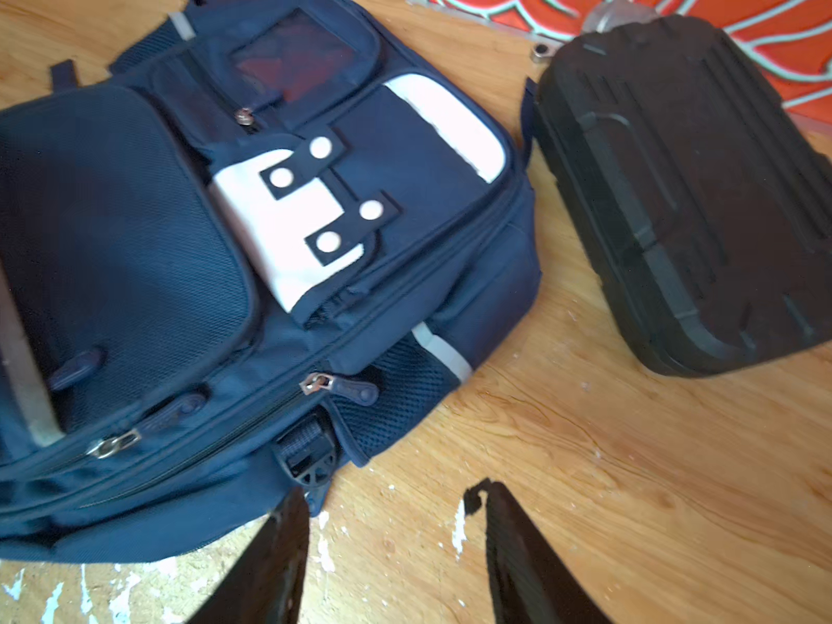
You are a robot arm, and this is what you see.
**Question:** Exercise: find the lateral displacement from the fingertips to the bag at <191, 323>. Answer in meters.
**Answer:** left 0.104 meters

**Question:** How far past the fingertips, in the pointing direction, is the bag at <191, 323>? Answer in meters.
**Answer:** around 0.096 meters

